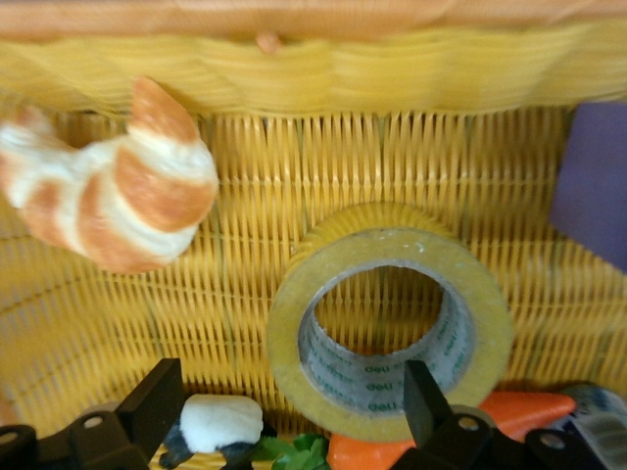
Does nudging the croissant-like toy at (118,192) toward the right edge of the picture mean closing in on the black-and-white toy at (217,423) sideways? Answer in JSON.
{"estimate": "yes"}
To avoid crossing, the arm entering from the image's right edge should take which object, the black-and-white toy at (217,423) or the tape at (387,319)? Answer in JSON.
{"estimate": "the tape"}
Shifting the gripper to the camera's left: is that moving closer to the tape at (387,319)? Answer in JSON.
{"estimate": "no"}
If I poke the croissant-like toy at (118,192) on its right side, will it slide toward the centre of the photo? Answer in JSON.
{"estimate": "no"}
